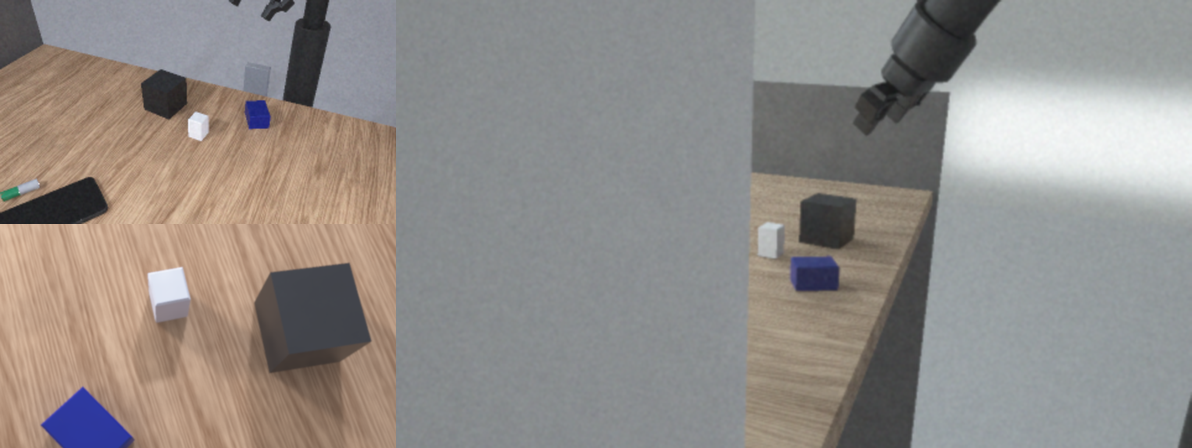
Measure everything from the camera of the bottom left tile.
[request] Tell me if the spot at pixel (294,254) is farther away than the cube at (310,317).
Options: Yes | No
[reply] Yes
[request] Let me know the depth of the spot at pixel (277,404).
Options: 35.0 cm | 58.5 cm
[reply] 35.0 cm
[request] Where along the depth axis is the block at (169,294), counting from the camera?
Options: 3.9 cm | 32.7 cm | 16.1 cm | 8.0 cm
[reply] 32.7 cm
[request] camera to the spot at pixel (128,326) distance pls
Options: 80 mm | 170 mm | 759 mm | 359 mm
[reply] 359 mm
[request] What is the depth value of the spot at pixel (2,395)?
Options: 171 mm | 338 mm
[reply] 338 mm
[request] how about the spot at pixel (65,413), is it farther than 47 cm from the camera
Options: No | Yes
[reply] No
